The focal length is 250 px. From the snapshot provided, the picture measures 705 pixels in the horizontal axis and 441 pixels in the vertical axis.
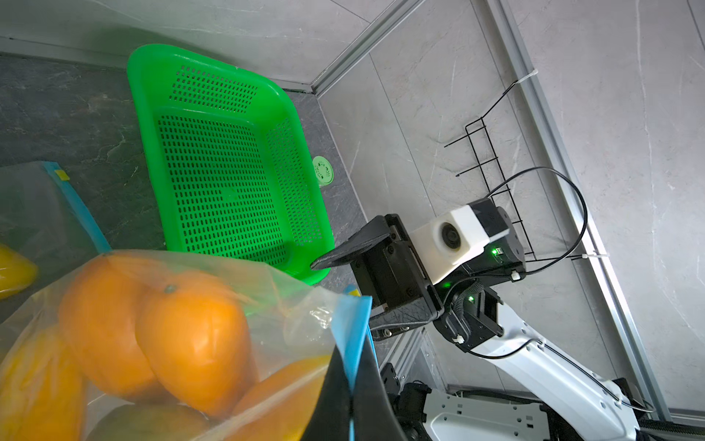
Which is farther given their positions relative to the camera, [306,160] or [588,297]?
[588,297]

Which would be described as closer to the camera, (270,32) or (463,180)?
(270,32)

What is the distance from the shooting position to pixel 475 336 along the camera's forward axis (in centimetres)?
27.4

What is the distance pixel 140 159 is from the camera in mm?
370

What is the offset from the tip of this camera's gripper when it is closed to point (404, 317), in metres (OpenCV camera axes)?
(0.042, 0.031, 0.106)

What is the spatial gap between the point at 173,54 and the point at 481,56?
1.963ft

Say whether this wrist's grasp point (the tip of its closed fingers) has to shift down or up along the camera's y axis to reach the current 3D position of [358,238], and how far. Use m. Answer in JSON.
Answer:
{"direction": "up", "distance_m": 0.027}

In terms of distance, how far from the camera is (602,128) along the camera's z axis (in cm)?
48.2

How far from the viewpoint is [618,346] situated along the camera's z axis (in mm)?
564

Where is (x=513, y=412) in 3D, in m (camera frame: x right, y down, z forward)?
(0.250, 0.292, 0.382)

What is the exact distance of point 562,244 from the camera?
1.866 ft

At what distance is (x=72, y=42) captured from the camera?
0.354 metres

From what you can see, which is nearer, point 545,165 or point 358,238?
point 358,238

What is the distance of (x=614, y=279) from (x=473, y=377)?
1.536 feet

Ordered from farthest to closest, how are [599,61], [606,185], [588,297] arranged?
[588,297], [606,185], [599,61]

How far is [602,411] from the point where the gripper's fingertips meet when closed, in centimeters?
35.8

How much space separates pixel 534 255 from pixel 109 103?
0.878m

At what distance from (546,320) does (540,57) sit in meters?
0.581

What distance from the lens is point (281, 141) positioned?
0.525 meters

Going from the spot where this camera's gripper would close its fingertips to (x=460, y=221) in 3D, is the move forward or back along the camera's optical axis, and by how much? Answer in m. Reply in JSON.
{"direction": "forward", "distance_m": 0.082}

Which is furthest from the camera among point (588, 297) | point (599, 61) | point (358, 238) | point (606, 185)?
point (588, 297)

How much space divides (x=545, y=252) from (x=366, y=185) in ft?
1.664

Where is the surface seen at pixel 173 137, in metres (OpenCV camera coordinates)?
(-0.297, -0.113, 0.409)

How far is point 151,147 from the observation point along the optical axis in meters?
0.320

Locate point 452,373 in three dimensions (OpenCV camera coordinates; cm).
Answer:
(33.1, 50.0, 81.0)

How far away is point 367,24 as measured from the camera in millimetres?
630

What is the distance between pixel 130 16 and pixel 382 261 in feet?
1.604
